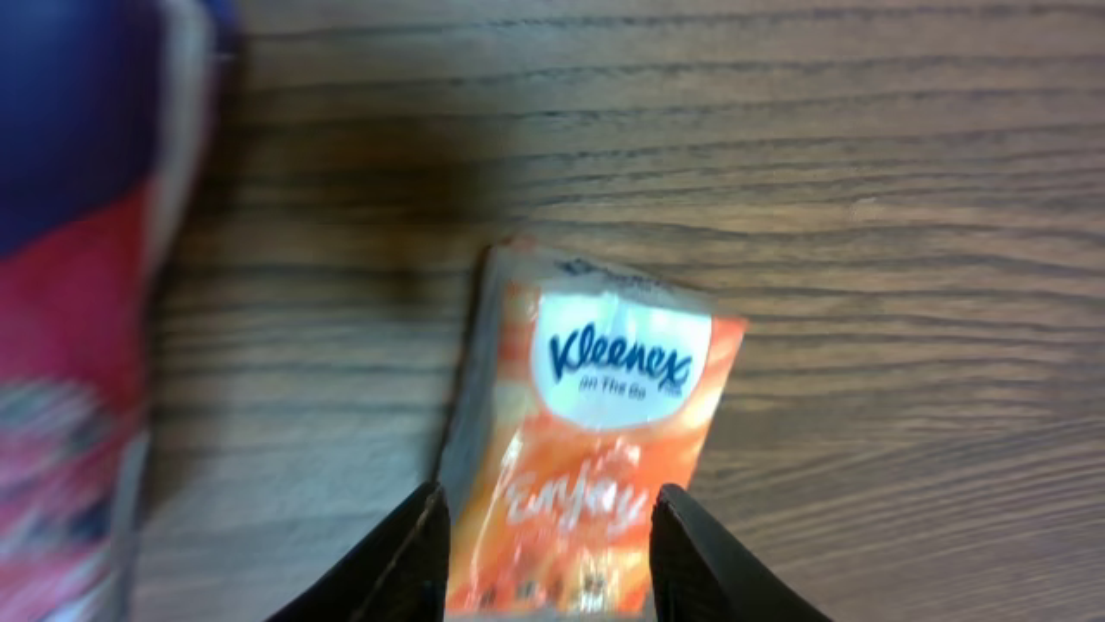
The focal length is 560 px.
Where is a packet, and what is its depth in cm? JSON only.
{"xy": [605, 353], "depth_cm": 10.2}
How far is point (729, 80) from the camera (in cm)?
12.0
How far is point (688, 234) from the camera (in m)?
0.129
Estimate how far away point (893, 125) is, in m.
0.132
